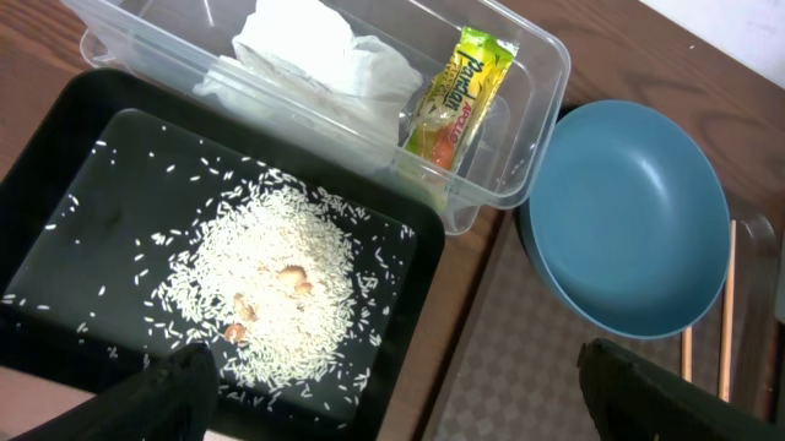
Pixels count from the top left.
The side of the gripper that the small pale blue bowl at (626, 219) is on is the right.
The forward distance from the fingertips along the tool axis to the small pale blue bowl is 27.3 cm.
